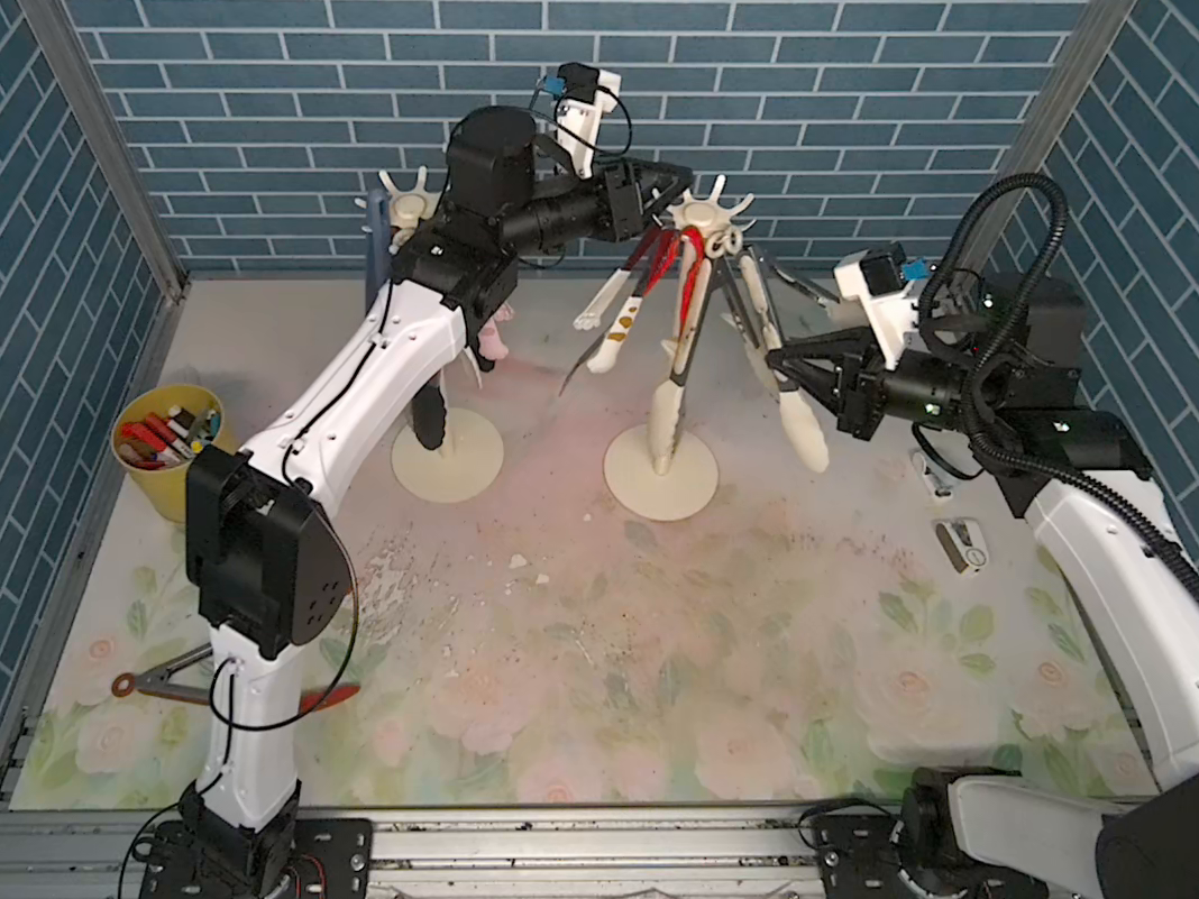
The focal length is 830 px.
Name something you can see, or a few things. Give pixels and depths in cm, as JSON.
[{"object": "yellow cup", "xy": [158, 400], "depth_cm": 91.0}]
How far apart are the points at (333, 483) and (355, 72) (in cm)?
64.6
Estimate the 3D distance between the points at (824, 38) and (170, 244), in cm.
93.8
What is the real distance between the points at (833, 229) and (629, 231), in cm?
62.8
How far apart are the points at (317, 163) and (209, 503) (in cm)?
70.5
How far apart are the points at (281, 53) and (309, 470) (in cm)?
66.6
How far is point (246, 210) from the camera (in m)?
1.180
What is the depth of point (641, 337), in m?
0.784
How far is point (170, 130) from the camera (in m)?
1.073
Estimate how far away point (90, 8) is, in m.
0.946
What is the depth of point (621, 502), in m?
0.989
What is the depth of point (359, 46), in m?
0.987
